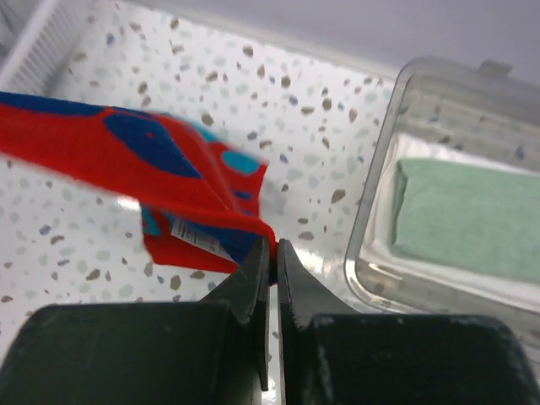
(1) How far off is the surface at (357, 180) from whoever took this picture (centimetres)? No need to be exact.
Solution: 47 cm.
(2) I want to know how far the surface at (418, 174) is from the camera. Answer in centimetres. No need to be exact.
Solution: 42 cm.
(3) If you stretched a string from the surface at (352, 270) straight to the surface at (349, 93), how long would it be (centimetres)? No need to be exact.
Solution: 27 cm.
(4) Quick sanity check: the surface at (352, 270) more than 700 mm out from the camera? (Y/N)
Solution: N.
